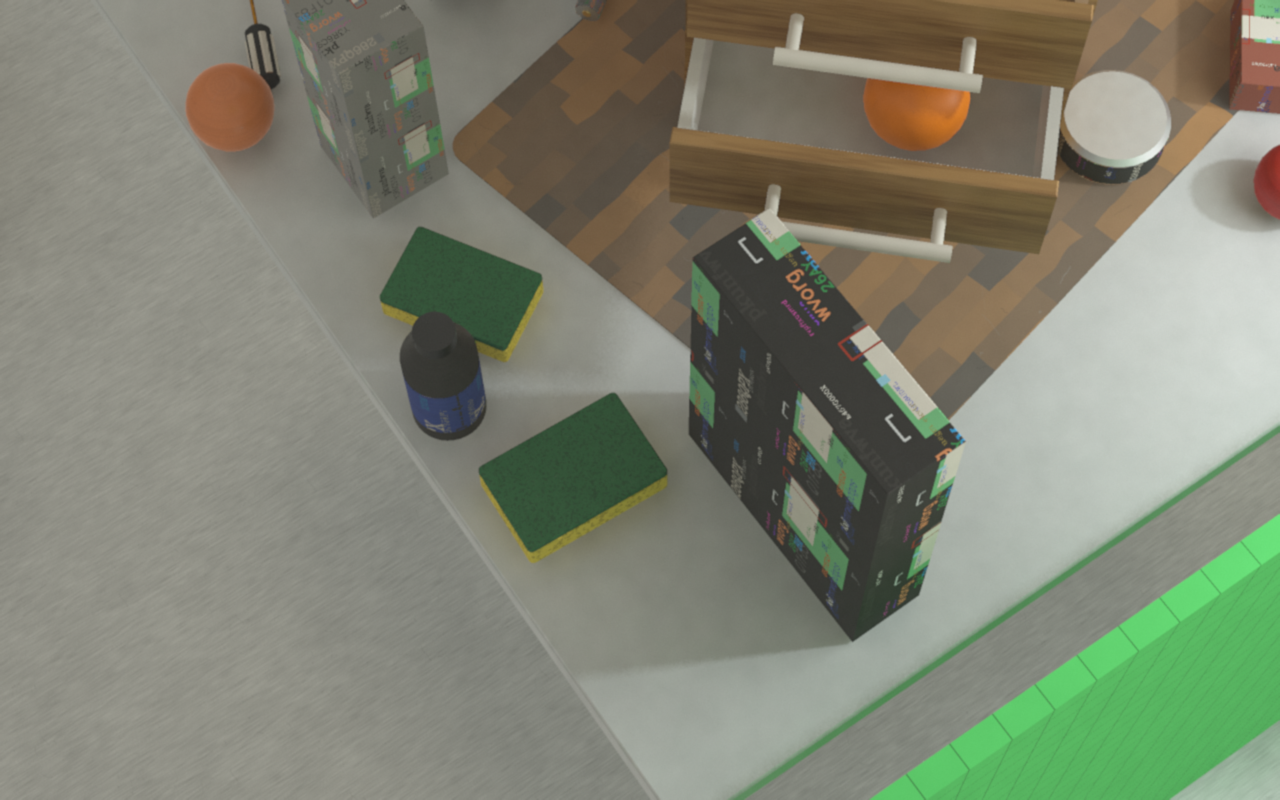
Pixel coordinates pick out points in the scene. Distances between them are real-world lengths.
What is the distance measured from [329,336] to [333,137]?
0.485ft

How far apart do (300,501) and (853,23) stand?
52.22 inches

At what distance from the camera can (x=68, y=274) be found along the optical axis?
272.0cm

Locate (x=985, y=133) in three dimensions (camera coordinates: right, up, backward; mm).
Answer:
(231, 178, -1547)

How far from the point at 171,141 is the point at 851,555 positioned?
5.033 feet

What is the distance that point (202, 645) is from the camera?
99.71 inches

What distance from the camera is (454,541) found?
8.462 ft

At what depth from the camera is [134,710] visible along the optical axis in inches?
98.56

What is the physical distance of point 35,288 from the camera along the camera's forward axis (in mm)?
2713

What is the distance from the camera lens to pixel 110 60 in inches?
111.83

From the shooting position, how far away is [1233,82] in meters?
1.78

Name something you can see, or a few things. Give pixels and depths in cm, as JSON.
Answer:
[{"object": "ball", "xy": [229, 107], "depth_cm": 172.4}, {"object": "sponge", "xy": [463, 290], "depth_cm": 169.9}]

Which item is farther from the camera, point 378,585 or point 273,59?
point 378,585

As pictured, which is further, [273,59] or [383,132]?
[273,59]

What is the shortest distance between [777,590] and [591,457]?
162mm

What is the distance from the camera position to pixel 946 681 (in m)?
2.51

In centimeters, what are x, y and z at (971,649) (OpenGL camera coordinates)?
(36.1, -27.2, -252.2)

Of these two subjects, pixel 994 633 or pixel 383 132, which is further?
pixel 994 633
